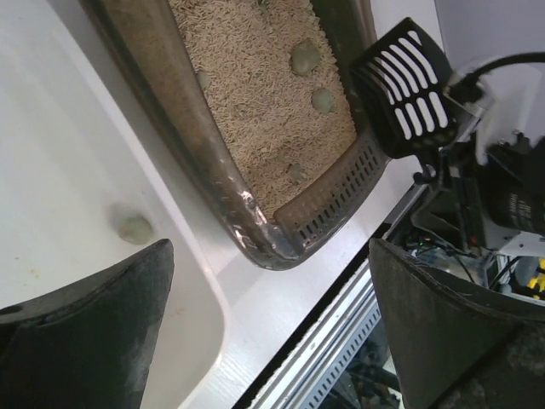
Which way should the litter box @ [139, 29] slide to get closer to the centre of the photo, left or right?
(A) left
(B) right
B
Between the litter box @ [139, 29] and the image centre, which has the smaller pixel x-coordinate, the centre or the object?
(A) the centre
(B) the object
B
